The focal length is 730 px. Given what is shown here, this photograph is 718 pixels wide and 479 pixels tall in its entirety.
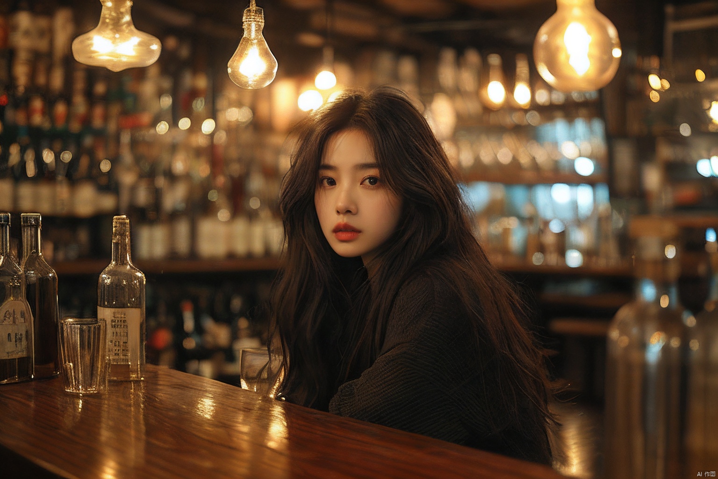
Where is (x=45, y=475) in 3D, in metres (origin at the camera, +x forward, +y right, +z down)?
(0.78, -0.33, 0.25)

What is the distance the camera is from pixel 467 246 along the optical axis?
1.33m

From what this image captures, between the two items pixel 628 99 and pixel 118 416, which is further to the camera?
pixel 628 99

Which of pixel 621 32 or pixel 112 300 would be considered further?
pixel 621 32

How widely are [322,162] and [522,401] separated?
0.55 m

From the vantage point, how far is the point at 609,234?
376cm

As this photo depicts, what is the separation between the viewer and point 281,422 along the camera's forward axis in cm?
98

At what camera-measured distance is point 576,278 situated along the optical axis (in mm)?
3832

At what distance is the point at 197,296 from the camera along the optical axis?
10.5 ft

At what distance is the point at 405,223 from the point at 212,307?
214 centimetres

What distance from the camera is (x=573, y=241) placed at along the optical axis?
12.6 ft

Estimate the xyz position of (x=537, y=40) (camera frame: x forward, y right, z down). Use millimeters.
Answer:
(1781, 433, -483)

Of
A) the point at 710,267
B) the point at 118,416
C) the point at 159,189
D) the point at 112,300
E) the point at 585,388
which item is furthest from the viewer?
the point at 585,388

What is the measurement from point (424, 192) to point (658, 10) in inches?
120

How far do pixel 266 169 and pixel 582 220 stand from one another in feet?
5.50

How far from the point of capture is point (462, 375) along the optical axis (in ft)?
3.57

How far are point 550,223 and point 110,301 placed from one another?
3.03 m

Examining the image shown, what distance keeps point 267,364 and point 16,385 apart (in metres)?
0.42

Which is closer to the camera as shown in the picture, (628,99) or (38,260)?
(38,260)

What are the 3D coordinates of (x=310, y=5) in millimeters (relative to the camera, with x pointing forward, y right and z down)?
(3584, -236, -1144)

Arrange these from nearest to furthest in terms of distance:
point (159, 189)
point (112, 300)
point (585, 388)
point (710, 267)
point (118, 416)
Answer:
point (710, 267) < point (118, 416) < point (112, 300) < point (159, 189) < point (585, 388)

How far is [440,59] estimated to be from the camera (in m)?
4.24

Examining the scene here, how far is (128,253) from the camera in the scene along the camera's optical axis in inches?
50.9
